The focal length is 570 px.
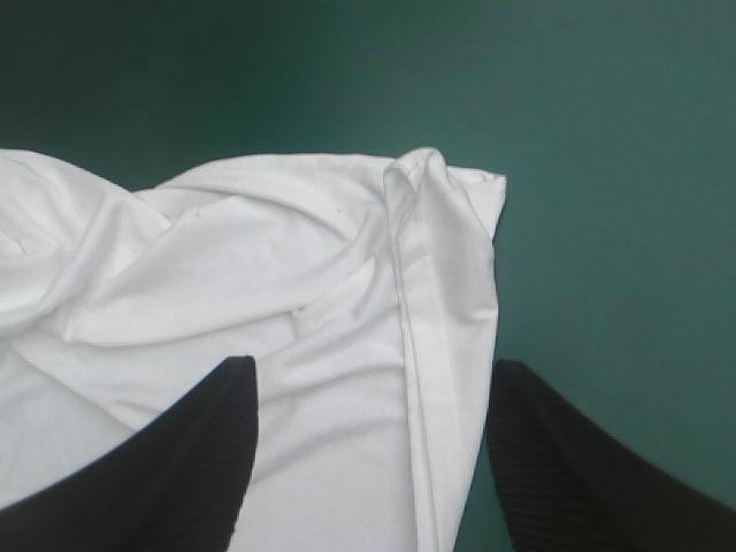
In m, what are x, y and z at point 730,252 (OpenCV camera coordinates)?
(0.217, 0.002, 0.342)

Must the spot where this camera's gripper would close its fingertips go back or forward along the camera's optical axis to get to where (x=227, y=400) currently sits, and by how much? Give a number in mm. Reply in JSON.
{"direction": "back", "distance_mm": 23}

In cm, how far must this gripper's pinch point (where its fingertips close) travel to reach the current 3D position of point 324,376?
26.0

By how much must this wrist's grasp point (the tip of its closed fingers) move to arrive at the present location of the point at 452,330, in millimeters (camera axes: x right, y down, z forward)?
(52, 19, 233)

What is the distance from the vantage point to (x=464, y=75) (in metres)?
0.40

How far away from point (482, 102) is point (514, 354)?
0.565ft

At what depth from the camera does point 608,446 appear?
0.275ft

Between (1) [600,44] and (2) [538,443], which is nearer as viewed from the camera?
(2) [538,443]

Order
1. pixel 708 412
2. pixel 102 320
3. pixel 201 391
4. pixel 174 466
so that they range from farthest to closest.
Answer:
pixel 102 320, pixel 708 412, pixel 201 391, pixel 174 466

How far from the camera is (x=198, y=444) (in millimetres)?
86

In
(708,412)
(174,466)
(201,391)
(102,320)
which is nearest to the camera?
(174,466)

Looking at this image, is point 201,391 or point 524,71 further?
point 524,71

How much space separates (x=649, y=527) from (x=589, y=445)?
0.02 metres

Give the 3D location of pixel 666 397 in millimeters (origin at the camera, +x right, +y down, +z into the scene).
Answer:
(174, 86, 333)

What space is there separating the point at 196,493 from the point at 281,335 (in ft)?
1.00

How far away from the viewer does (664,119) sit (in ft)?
1.20

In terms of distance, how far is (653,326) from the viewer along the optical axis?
0.34 meters

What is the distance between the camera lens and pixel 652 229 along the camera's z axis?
35.4 centimetres

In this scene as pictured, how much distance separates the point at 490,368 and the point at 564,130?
6.45 inches

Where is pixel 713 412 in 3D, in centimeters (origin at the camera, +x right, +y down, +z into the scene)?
(19.7, 9.3, 32.6)

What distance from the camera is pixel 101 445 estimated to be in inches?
15.61

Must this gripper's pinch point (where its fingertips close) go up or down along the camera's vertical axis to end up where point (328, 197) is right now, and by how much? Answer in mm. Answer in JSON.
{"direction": "up", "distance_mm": 69}

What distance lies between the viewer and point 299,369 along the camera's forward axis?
0.38m

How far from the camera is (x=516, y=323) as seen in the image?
0.36 m

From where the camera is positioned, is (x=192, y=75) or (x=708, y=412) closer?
(x=708, y=412)

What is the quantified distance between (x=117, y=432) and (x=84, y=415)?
2.7cm

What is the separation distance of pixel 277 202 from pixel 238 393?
0.31 meters
